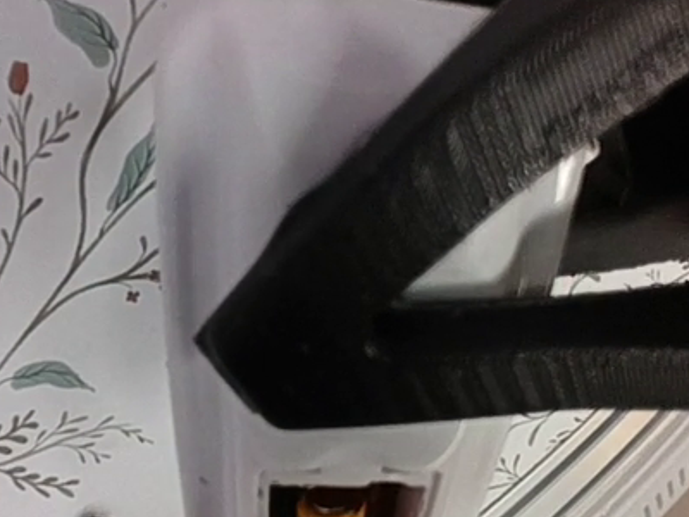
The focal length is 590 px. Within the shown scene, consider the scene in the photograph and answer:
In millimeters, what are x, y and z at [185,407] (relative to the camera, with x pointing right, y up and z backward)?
(-21, -19, -72)

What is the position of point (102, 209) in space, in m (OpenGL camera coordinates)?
(-0.071, 0.015, -0.164)

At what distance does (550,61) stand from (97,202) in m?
0.151

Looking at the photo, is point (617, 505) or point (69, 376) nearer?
point (69, 376)

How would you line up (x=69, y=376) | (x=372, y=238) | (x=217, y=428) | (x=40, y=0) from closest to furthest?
(x=372, y=238) < (x=217, y=428) < (x=40, y=0) < (x=69, y=376)

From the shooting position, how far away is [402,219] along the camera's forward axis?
4.8cm

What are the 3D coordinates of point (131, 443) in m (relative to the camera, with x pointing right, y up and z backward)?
(-0.071, -0.061, -0.181)

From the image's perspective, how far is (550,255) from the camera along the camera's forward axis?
0.209 ft

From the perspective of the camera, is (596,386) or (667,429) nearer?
(596,386)

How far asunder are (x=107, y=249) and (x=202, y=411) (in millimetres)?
112

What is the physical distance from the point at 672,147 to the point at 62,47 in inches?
6.10

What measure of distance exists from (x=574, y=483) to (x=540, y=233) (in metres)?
0.256

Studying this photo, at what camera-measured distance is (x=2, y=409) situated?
0.163 meters

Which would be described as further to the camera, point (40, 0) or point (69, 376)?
point (69, 376)

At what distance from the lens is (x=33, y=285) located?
0.525 feet

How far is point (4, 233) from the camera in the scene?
0.505ft

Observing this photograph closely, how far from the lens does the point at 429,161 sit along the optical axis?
45 millimetres

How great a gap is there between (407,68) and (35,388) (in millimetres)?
164

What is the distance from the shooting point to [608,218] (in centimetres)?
8.6

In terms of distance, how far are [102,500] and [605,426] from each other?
0.767ft

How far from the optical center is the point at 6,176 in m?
0.151

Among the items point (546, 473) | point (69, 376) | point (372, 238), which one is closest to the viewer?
point (372, 238)

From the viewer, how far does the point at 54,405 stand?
169 millimetres
